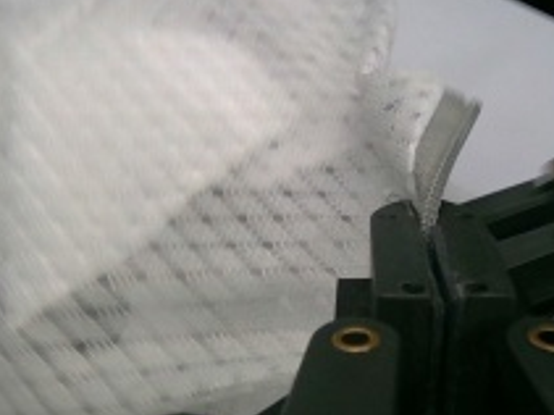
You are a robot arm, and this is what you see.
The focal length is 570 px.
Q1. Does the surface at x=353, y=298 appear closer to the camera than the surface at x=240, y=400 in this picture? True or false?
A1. True

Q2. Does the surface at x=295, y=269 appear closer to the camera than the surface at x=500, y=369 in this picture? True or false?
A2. False

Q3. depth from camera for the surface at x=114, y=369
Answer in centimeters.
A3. 14 cm

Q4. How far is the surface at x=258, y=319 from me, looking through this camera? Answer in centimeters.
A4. 15 cm

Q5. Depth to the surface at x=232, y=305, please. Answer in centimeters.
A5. 15 cm

